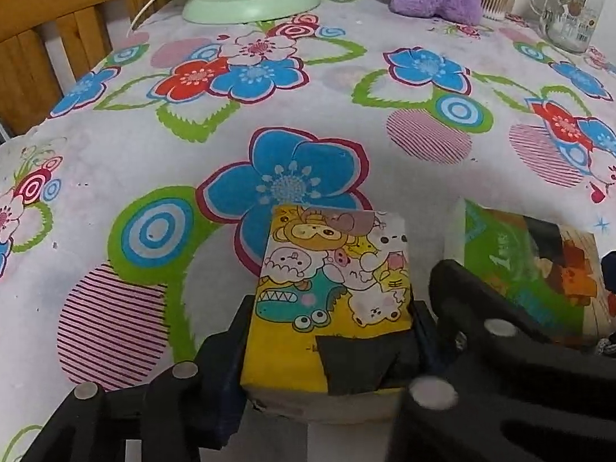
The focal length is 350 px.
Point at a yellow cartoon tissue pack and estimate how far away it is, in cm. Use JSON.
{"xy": [333, 350], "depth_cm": 8.9}
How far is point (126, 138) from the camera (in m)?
0.19
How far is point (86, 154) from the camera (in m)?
0.18
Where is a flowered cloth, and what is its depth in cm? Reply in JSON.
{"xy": [114, 243], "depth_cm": 14.2}
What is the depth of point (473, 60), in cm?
28.9
